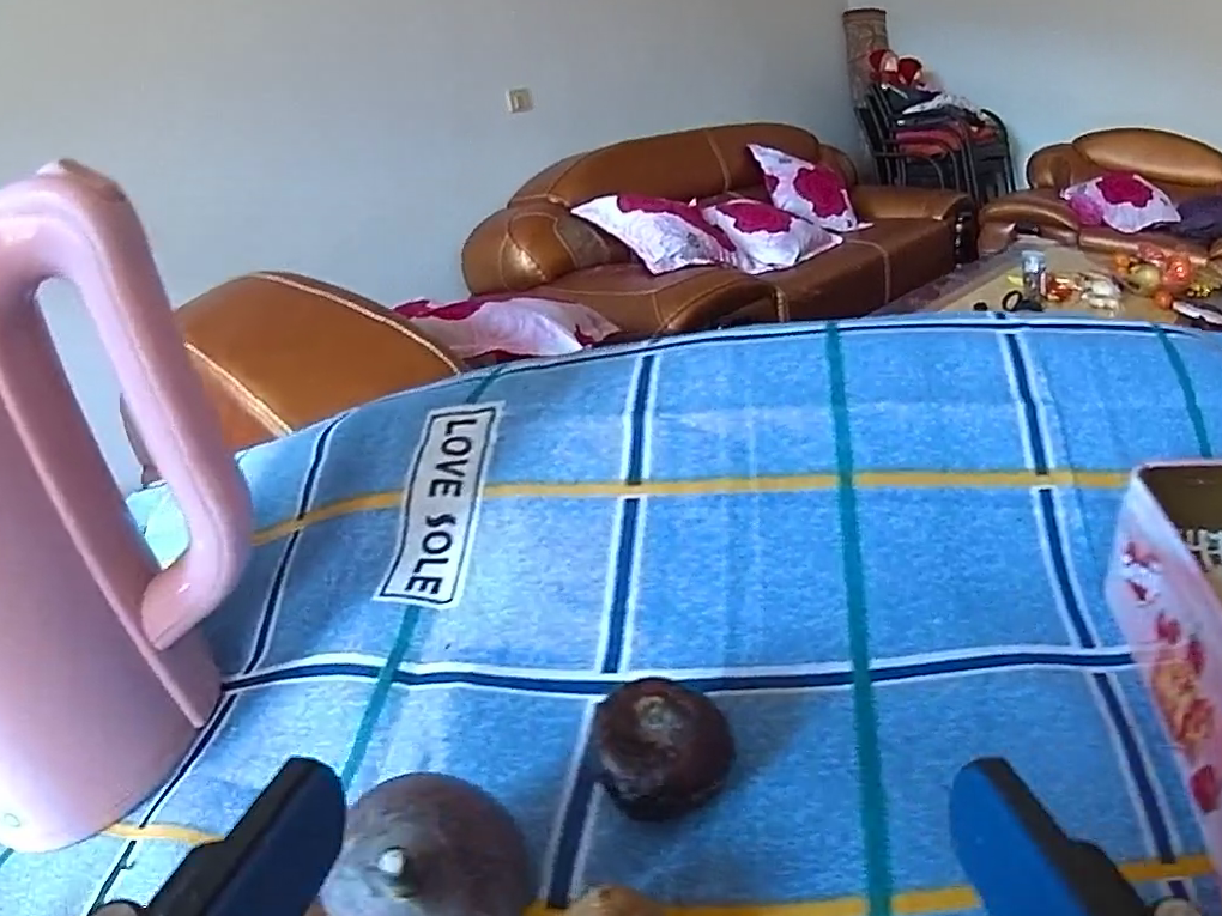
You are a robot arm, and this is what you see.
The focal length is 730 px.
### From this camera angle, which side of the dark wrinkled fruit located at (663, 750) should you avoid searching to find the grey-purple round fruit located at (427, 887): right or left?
right

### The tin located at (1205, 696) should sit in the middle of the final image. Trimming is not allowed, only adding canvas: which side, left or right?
right

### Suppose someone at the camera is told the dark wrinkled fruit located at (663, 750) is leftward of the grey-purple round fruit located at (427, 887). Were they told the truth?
no

